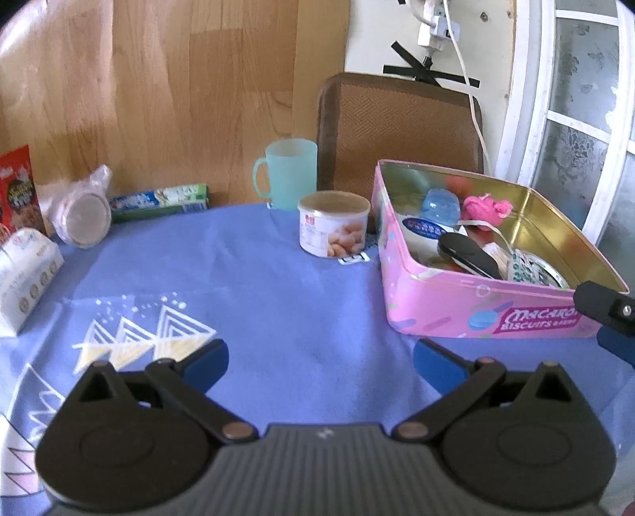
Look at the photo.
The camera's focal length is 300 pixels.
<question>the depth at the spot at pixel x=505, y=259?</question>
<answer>31.2 cm</answer>
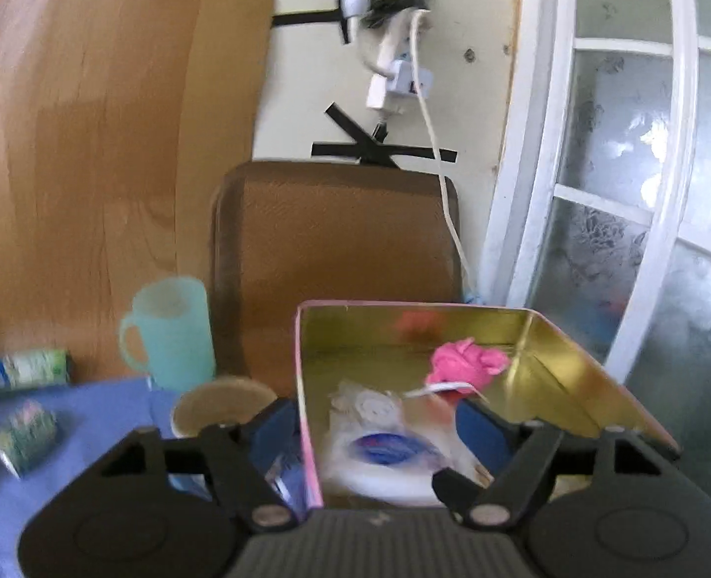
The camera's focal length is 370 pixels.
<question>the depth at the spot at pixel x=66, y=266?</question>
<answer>33.5 cm</answer>
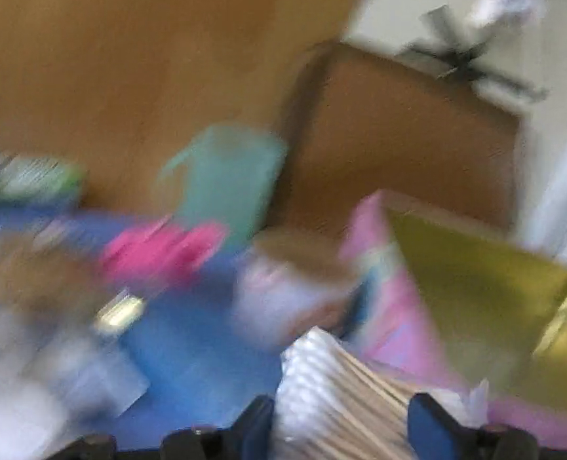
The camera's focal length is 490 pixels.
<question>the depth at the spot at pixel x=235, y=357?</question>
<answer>31.0 cm</answer>
